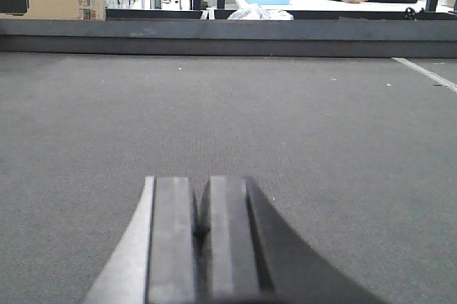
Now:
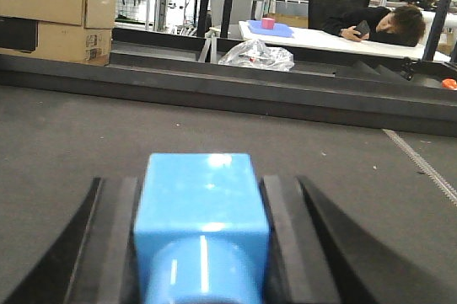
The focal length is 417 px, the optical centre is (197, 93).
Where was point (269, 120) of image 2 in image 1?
[274, 59]
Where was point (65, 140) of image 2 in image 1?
[64, 86]
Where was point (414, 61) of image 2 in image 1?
[417, 11]
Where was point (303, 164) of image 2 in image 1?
[314, 88]
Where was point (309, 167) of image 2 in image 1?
[320, 89]
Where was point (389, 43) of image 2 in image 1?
[389, 2]
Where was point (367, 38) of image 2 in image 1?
out of view
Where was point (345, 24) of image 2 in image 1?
out of view
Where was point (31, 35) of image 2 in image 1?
out of view
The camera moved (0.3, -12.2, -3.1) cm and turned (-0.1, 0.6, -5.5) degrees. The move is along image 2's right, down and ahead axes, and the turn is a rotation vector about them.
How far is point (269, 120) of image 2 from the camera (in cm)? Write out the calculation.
Match in image 1: (274, 59)
Lens distortion: small
With the camera's turn undone = (274, 59) rotated by (0.1, -0.6, 5.5) degrees = (272, 66)
Parallax in y = 66 - 120 = -54 px
Pixels from centre = 66 - 93 = -27 px
Depth = (focal length × move down - pixels from centre × move ahead) / parallax = (417 × (-12.2) - (-27) × (-3.1)) / (-54) = (-5087.4 - 83.7) / (-54) = -5171.1 / (-54) = 95.8 cm
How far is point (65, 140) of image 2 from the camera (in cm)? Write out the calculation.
Match in image 1: (64, 86)
Lens distortion: small
With the camera's turn undone = (64, 86) rotated by (0.1, -0.6, 5.5) degrees = (60, 72)
Parallax in y = 72 - 140 = -68 px
Pixels from centre = 72 - 93 = -21 px
Depth = (focal length × move down - pixels from centre × move ahead) / parallax = (417 × (-12.2) - (-21) × (-3.1)) / (-68) = (-5087.4 - 65.1) / (-68) = -5152.5 / (-68) = 75.8 cm
